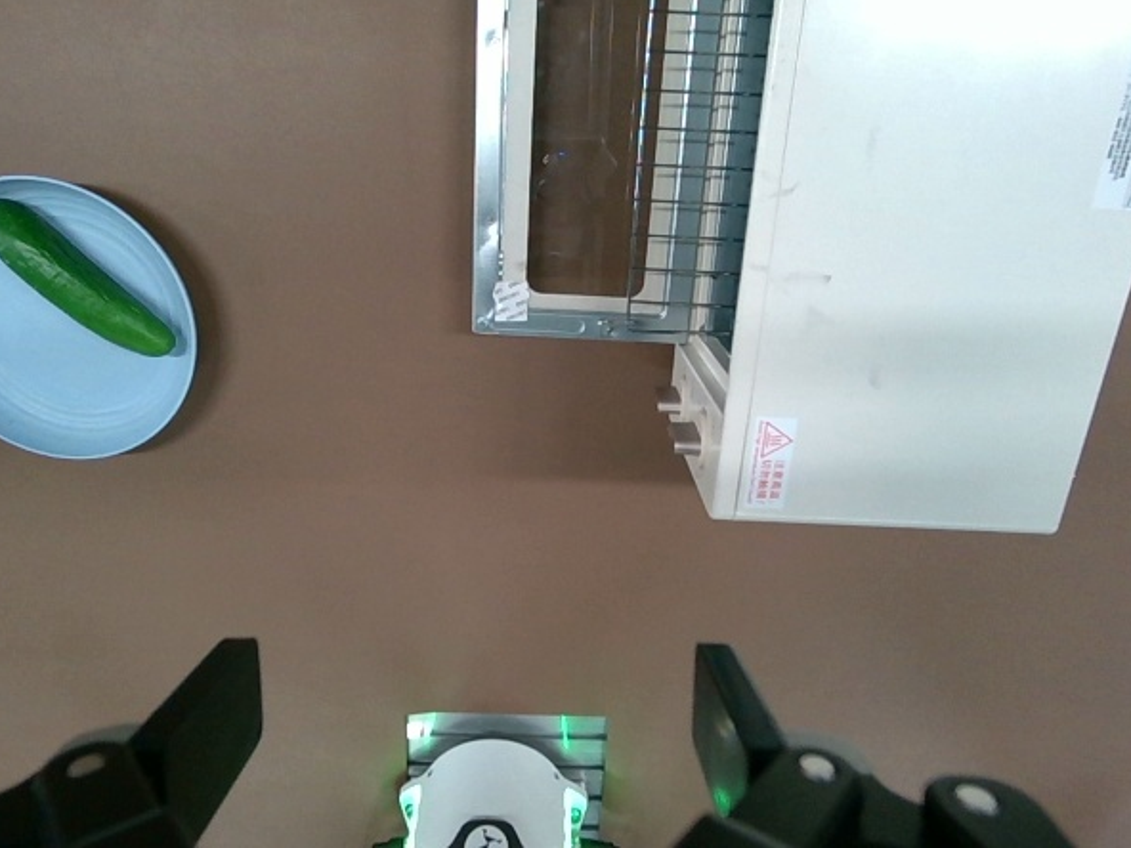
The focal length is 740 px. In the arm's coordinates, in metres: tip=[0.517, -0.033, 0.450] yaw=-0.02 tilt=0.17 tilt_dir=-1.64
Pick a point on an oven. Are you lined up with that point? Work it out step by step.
Oven: pixel (929, 218)
Where the gripper would land: (530, 298)
Error right in the picture ≈ 0.202 m
Error up in the picture ≈ 0.066 m
Picture right, in the arm's axes = (cos(yaw), sin(yaw)) = (cos(-0.02), sin(-0.02)) = (1.000, -0.020)
Picture up, in the arm's axes = (-sin(yaw), cos(yaw)) = (0.020, 1.000)
Move = error right × picture right + error up × picture up = 0.202 × (1.000, -0.020) + 0.066 × (0.020, 1.000) = (0.203, 0.062) m
New position = tip + move = (0.517, -0.033) + (0.203, 0.062) = (0.720, 0.029) m
Length of the move = √(0.203² + 0.062²) = 0.212 m
Lined up (within 0.02 m)? 0.212 ≥ 0.02, so no
